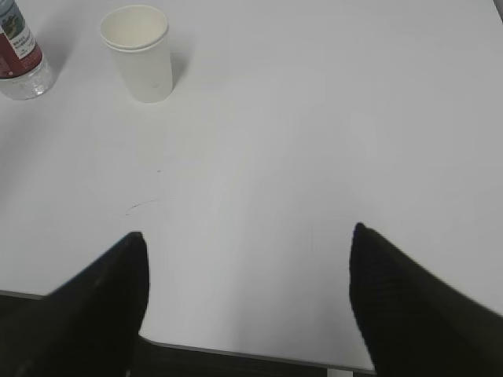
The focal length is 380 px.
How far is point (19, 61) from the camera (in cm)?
42.4
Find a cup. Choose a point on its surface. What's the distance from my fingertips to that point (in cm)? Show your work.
Where the fingertips would meet: at (249, 255), depth ≈ 12.1 cm
Cup: at (139, 53), depth ≈ 40.0 cm
Ahead = object depth − fingertip depth = 40.0 − 12.1 = 27.9 cm
Right of the fingertips ≈ -11.6 cm
Down from the fingertips ≈ -15.1 cm
Straight-line distance = √(ahead² + right² + down²) = √(27.9² + (-11.6)² + (-15.1)²) = 33.8 cm
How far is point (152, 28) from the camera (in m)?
0.439
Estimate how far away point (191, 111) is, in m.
0.454
